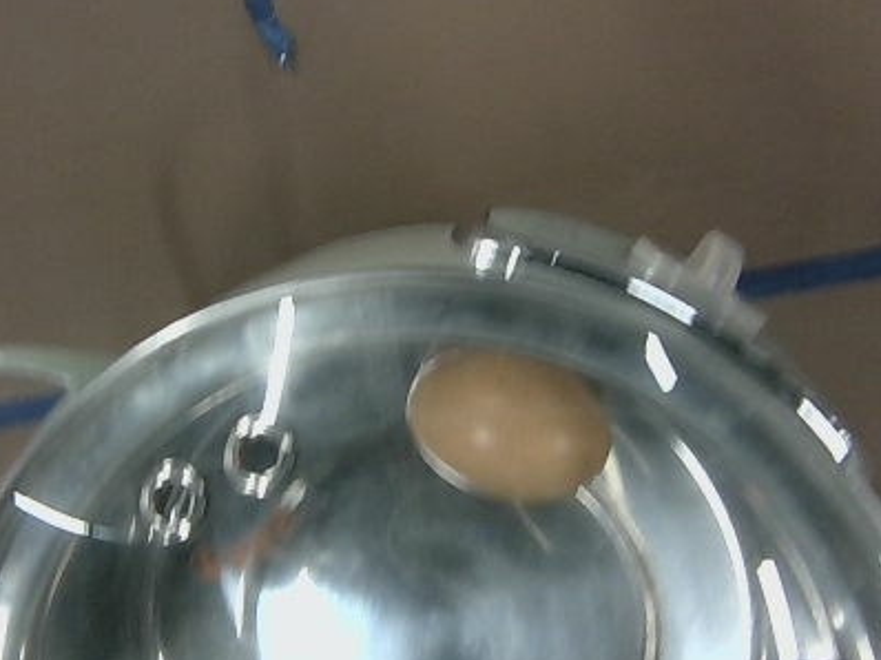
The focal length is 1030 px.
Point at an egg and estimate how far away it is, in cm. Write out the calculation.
Pixel: (508, 424)
Edge pixels: (407, 401), (607, 451)
Size in the image = sqrt((607 - 407)^2 + (451 - 401)^2) = 206 px
True size ≈ 5.8 cm
Distance from the camera = focal length * true size / size in the image = 1030 * 5.8 / 206 = 29.0 cm
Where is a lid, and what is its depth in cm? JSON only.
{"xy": [242, 519], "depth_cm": 32.4}
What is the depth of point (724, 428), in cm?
23.1
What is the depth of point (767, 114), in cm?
33.9
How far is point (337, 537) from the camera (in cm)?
33.1
